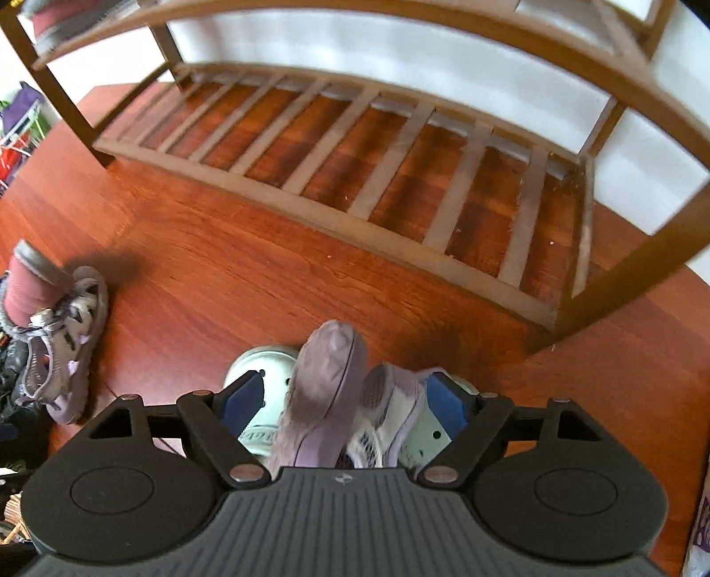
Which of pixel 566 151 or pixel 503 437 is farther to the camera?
pixel 566 151

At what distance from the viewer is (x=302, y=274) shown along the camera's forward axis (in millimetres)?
322

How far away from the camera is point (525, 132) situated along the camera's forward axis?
11.83 inches

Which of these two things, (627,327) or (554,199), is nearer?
(627,327)

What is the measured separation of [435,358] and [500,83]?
11.86 inches

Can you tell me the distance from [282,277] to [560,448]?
11.54 inches

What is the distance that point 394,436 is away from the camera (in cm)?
15.9

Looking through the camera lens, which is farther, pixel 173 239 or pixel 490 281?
pixel 173 239

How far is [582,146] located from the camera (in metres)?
0.281

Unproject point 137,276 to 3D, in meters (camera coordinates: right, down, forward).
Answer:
(-0.251, -0.024, 0.342)

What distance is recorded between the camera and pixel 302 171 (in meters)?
0.306

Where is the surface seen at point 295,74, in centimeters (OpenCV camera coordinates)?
(-6.7, -29.8, 37.1)

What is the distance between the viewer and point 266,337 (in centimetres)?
30.3

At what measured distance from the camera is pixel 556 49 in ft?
0.216

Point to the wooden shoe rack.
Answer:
(355, 190)

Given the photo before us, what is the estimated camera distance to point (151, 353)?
0.307 metres

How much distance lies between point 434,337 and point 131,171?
0.494 meters

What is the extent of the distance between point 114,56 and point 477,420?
36.56 inches
